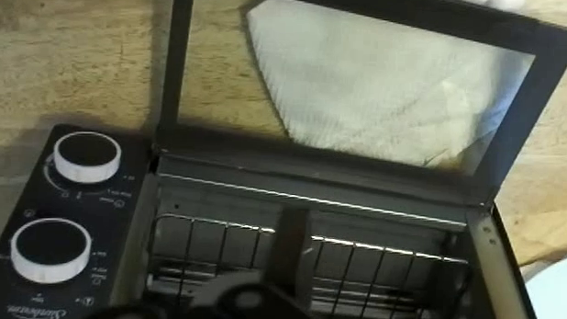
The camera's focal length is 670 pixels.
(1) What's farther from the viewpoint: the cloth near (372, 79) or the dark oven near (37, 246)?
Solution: the cloth
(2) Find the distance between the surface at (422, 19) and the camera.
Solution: 44.9 centimetres
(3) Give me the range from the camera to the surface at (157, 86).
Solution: 53.5 centimetres
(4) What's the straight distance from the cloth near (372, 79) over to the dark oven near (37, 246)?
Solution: 25.9 centimetres
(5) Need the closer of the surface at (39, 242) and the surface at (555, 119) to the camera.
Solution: the surface at (39, 242)
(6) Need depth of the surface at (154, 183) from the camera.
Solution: 51.8 centimetres
